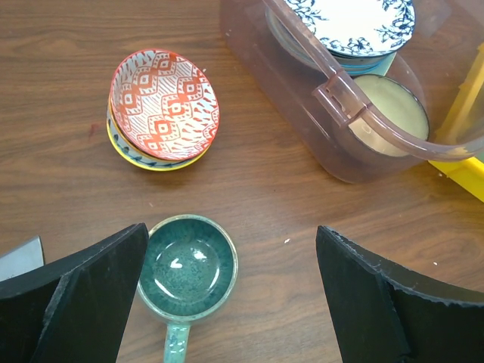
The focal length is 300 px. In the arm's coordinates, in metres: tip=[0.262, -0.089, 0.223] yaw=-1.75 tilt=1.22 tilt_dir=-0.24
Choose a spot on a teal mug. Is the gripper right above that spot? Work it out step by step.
Teal mug: at (189, 263)
Where the gripper would land: (208, 270)
Gap right in the image ≈ -0.021 m
Gap up in the image ≈ 0.006 m
Image right, in the arm's axes = (cos(yaw), sin(yaw)) = (cos(-1.75), sin(-1.75)) = (-0.178, -0.984)
Image up, in the arm's axes = (-sin(yaw), cos(yaw)) = (0.984, -0.178)
Move = gap right * image right + gap up * image up = -0.021 * (-0.178, -0.984) + 0.006 * (0.984, -0.178) = (0.010, 0.020) m
Target = tip + move = (0.262, -0.089) + (0.010, 0.020) = (0.272, -0.069) m
Distance to move = sqrt(0.010^2 + 0.020^2) = 0.022 m
Lined up (within 0.02 m)? 0.022 >= 0.02, so no
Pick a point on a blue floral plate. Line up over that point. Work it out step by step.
Blue floral plate: at (355, 23)
Where the gripper would land: (208, 270)
Gap right in the image ≈ 0.194 m
Gap up in the image ≈ 0.344 m
Image right, in the arm's axes = (cos(yaw), sin(yaw)) = (cos(-1.75), sin(-1.75)) = (-0.178, -0.984)
Image up, in the arm's axes = (-sin(yaw), cos(yaw)) = (0.984, -0.178)
Move = gap right * image right + gap up * image up = 0.194 * (-0.178, -0.984) + 0.344 * (0.984, -0.178) = (0.304, -0.252) m
Target = tip + move = (0.262, -0.089) + (0.304, -0.252) = (0.566, -0.341) m
Distance to move = sqrt(0.304^2 + (-0.252)^2) = 0.395 m
Lined up before the move (within 0.02 m)? 0.395 >= 0.02, so no
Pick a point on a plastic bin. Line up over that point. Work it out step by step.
Plastic bin: at (336, 98)
Where the gripper would land: (208, 270)
Gap right in the image ≈ 0.103 m
Gap up in the image ≈ 0.142 m
Image right, in the arm's axes = (cos(yaw), sin(yaw)) = (cos(-1.75), sin(-1.75)) = (-0.178, -0.984)
Image up, in the arm's axes = (-sin(yaw), cos(yaw)) = (0.984, -0.178)
Move = gap right * image right + gap up * image up = 0.103 * (-0.178, -0.984) + 0.142 * (0.984, -0.178) = (0.121, -0.127) m
Target = tip + move = (0.262, -0.089) + (0.121, -0.127) = (0.383, -0.216) m
Distance to move = sqrt(0.121^2 + (-0.127)^2) = 0.175 m
Lined up before the move (within 0.02 m)? 0.175 >= 0.02, so no
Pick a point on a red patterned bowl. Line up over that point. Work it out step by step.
Red patterned bowl: at (164, 104)
Where the gripper would land: (208, 270)
Gap right in the image ≈ -0.063 m
Gap up in the image ≈ 0.184 m
Image right, in the arm's axes = (cos(yaw), sin(yaw)) = (cos(-1.75), sin(-1.75)) = (-0.178, -0.984)
Image up, in the arm's axes = (-sin(yaw), cos(yaw)) = (0.984, -0.178)
Move = gap right * image right + gap up * image up = -0.063 * (-0.178, -0.984) + 0.184 * (0.984, -0.178) = (0.192, 0.029) m
Target = tip + move = (0.262, -0.089) + (0.192, 0.029) = (0.454, -0.060) m
Distance to move = sqrt(0.192^2 + 0.029^2) = 0.194 m
Lined up before the move (within 0.02 m)? 0.194 >= 0.02, so no
